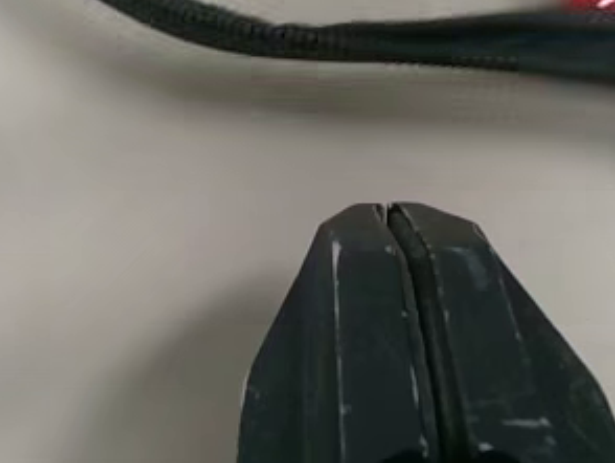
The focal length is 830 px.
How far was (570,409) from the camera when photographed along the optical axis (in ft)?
0.211

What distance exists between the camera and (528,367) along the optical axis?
0.066m

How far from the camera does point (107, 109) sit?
0.411 feet

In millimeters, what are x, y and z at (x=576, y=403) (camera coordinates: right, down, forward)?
(21, 13, 65)

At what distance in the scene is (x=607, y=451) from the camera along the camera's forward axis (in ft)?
0.204

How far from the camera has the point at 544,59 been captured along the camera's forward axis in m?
0.115

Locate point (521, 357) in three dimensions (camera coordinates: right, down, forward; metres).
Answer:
(0.017, 0.010, 0.067)

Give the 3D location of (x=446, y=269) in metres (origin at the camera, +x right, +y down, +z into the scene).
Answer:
(0.012, 0.003, 0.074)

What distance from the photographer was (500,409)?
63 millimetres

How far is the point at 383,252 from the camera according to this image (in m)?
0.077

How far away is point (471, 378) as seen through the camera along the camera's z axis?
0.212 ft

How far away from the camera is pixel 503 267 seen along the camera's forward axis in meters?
0.076
